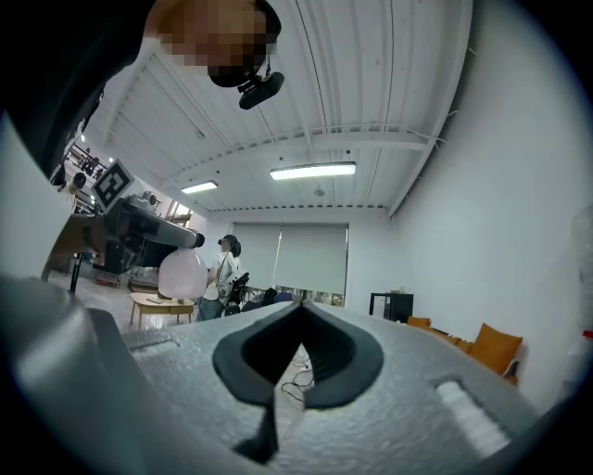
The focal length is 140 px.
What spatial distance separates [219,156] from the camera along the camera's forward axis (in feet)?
7.388

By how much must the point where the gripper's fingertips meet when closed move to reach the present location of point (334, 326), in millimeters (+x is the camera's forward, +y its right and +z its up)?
(-32, 29, -5)

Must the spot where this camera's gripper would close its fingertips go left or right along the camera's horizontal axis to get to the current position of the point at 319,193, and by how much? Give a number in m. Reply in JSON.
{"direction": "right", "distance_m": 0.368}

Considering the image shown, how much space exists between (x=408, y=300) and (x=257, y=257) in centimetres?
379.7

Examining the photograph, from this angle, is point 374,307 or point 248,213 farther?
point 248,213

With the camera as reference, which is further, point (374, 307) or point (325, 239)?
point (325, 239)

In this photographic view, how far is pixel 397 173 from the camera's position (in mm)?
2095

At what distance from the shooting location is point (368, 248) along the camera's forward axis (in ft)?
10.244

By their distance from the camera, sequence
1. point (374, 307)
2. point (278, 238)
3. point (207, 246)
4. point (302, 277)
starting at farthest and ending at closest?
point (207, 246) → point (278, 238) → point (302, 277) → point (374, 307)

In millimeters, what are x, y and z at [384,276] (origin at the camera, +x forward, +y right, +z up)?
(2767, 1944, -997)

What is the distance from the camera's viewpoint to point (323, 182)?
8.934 feet

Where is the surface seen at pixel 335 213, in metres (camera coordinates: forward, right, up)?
(3.535, 0.965, 0.471)

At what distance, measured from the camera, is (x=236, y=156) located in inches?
82.27

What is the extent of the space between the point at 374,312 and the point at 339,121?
9.389 feet

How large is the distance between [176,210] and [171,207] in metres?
0.366

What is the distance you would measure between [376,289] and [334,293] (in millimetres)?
983

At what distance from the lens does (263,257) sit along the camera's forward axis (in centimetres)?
394.3

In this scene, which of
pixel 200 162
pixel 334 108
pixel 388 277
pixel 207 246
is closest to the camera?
pixel 334 108

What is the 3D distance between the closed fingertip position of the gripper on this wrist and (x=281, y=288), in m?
3.796

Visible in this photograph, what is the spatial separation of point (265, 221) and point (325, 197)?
6.328 ft

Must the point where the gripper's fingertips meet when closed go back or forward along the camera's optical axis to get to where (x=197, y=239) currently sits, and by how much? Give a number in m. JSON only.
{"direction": "forward", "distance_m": 0.073}

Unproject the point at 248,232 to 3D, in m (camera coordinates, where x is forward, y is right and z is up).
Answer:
(4.342, -1.622, -0.017)

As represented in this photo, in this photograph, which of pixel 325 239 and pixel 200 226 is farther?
pixel 200 226

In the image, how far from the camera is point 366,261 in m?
3.033

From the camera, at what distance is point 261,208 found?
4.168 m

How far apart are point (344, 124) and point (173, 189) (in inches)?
192.14

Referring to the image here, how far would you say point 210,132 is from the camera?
171.9cm
